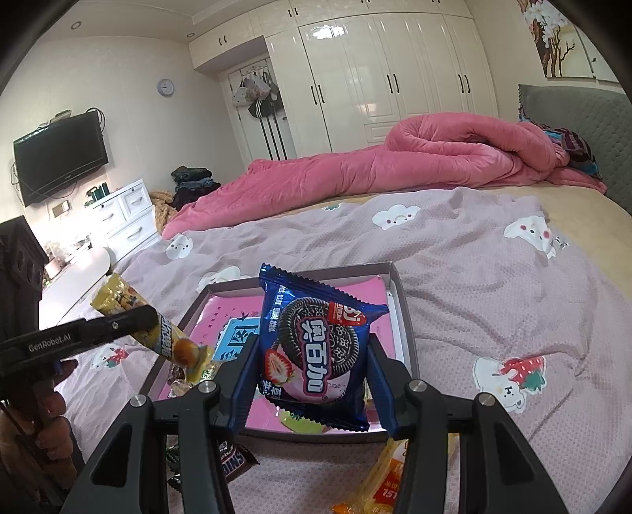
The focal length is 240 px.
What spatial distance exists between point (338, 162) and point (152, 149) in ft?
6.707

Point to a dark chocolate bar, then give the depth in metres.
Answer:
[233, 463], 0.156 metres

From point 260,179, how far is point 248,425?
35.05 inches

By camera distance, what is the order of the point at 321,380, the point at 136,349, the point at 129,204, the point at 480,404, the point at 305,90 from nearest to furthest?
the point at 480,404
the point at 321,380
the point at 136,349
the point at 129,204
the point at 305,90

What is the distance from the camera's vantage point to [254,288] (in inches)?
14.92

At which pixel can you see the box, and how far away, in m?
(399, 293), 0.279 m

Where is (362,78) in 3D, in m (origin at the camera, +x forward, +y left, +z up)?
(1.845, -0.511, 2.040)

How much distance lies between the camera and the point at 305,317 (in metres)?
0.112

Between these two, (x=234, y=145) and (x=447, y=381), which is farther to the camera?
(x=234, y=145)

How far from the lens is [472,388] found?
17.3 centimetres

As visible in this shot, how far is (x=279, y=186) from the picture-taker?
743 millimetres

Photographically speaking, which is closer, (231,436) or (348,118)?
(231,436)

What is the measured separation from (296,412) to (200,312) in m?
0.314

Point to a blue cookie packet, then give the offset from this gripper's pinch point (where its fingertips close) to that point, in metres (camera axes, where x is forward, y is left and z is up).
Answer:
(316, 348), offset (-0.023, 0.000, 0.004)

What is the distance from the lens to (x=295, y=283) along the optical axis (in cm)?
12.4

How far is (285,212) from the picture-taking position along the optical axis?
0.746m

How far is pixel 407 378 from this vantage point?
8.3 centimetres

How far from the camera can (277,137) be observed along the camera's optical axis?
116.96 inches

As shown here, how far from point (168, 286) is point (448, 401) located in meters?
0.536

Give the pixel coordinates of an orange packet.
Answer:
(385, 480)

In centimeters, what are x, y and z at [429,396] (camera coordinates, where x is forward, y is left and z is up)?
(6.8, -4.0, -4.1)
